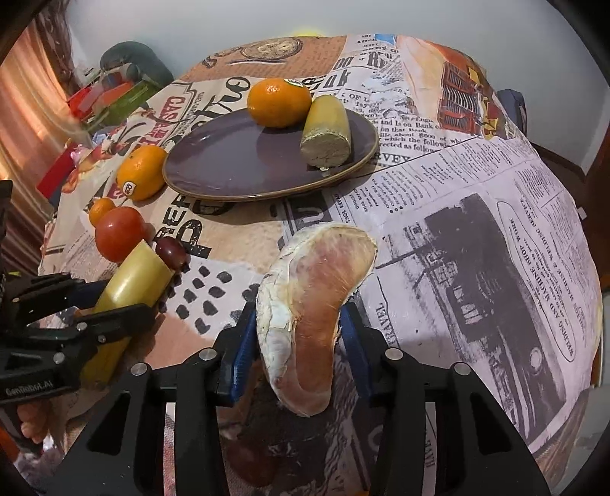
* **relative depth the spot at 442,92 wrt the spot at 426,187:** 5.9 cm
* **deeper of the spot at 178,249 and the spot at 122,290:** The spot at 178,249
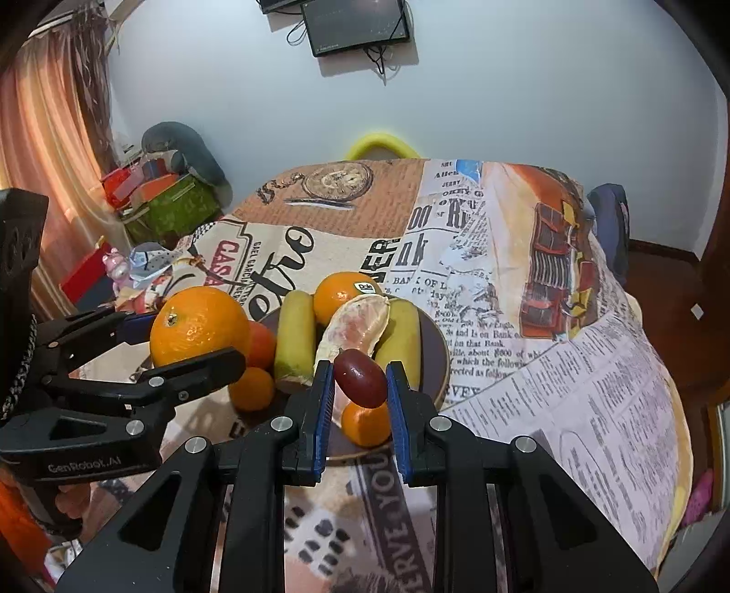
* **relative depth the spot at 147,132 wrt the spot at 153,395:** 101.2 cm
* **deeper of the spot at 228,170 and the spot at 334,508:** The spot at 228,170
